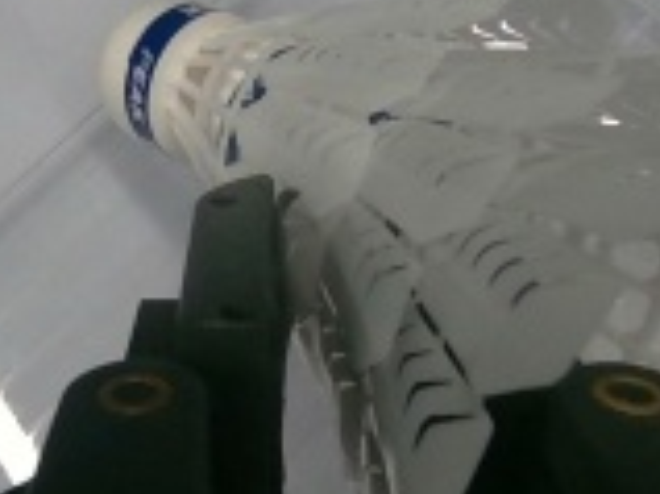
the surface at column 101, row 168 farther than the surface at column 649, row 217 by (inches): 1.5
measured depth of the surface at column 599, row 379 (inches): 3.1
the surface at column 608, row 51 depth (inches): 6.2
